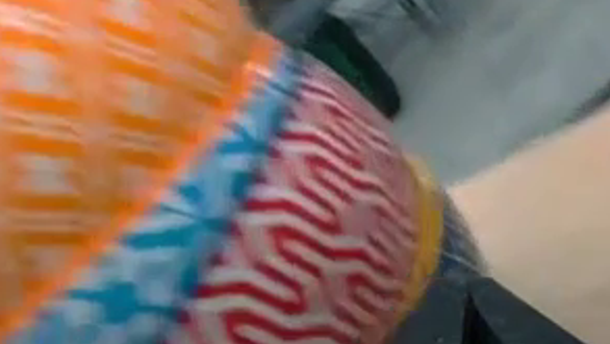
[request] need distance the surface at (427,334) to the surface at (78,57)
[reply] 0.065 meters
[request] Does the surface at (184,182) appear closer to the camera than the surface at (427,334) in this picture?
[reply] no
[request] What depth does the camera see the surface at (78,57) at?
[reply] 0.105 meters
